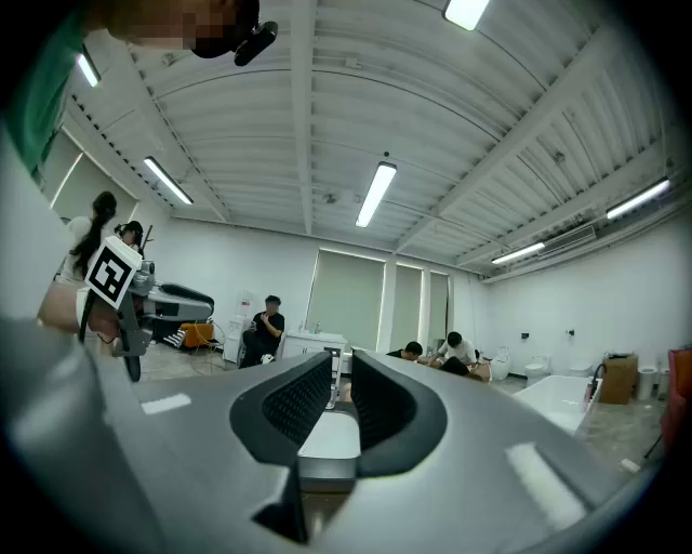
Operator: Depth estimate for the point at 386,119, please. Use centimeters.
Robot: 115.6 cm
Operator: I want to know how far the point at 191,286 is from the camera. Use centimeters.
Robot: 271.3 cm
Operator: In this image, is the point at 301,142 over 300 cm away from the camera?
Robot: No
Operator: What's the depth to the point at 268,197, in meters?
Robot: 2.477 m
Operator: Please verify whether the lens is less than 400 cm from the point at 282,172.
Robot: Yes
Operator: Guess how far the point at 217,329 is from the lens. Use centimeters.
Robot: 264.5 cm
